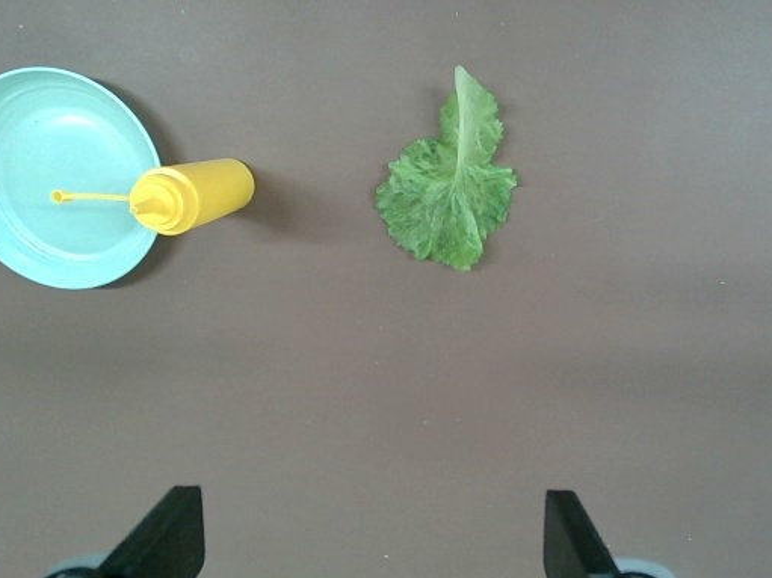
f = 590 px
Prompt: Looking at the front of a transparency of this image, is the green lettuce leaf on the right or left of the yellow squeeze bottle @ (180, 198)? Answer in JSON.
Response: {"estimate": "right"}

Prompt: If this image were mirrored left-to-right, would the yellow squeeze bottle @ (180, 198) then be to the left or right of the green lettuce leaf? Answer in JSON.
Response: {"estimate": "right"}

